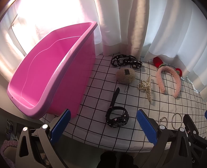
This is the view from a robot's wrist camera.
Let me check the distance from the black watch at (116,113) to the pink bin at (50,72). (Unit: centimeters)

35.0 cm

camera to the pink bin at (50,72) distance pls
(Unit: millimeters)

337 mm

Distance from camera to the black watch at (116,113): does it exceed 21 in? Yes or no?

no

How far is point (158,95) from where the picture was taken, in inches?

10.5 in

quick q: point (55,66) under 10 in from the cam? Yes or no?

no

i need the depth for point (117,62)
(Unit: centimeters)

34.0 cm

